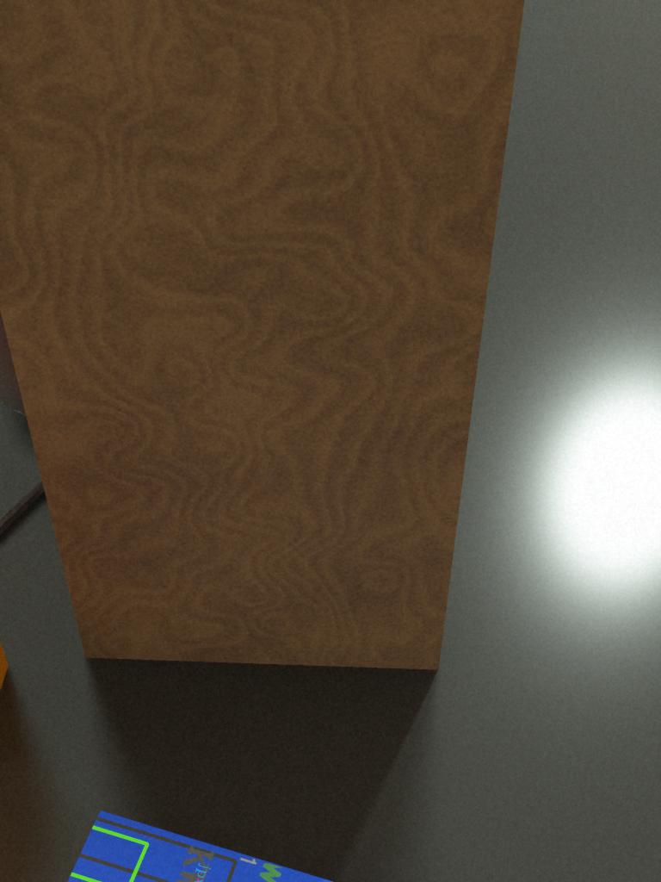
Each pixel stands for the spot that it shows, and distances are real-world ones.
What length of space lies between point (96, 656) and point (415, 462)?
212 millimetres

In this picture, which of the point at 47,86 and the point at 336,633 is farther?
the point at 336,633

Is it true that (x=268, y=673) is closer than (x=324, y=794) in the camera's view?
No

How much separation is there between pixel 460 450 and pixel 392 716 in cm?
16.5

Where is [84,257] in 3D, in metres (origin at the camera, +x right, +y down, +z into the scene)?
(-0.085, -0.063, 0.444)

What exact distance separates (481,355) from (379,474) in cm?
27.3

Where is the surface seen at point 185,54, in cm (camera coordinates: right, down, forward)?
(-4.3, -11.5, 38.5)

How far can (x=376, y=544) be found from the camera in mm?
558

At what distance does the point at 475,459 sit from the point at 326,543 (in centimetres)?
18.7

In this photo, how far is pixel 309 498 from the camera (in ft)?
1.761

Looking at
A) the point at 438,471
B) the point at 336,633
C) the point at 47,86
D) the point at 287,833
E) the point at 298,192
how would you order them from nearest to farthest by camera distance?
1. the point at 47,86
2. the point at 298,192
3. the point at 438,471
4. the point at 287,833
5. the point at 336,633

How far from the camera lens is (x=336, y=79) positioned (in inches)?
15.32

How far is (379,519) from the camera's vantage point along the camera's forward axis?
1.790 ft

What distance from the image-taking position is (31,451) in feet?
2.340

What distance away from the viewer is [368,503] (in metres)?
0.538

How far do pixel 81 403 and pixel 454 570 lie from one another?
0.249m

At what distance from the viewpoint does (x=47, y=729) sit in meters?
0.607

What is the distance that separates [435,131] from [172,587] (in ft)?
0.882

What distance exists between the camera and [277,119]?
40.0cm

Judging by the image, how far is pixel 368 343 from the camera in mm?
470

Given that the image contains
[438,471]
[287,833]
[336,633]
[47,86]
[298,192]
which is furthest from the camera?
[336,633]

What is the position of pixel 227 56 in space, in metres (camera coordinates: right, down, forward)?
(-0.031, -0.115, 0.385)

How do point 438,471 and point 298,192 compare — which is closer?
point 298,192
